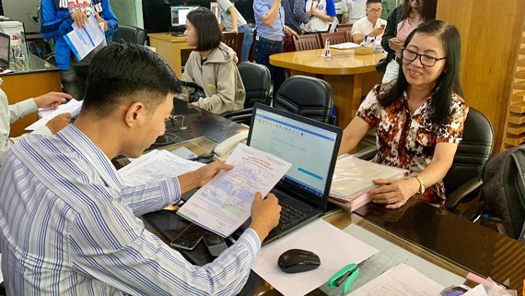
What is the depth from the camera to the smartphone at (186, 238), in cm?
111.9
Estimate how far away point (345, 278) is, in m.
0.944
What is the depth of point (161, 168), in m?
1.527
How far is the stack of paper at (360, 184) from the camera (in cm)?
138.3
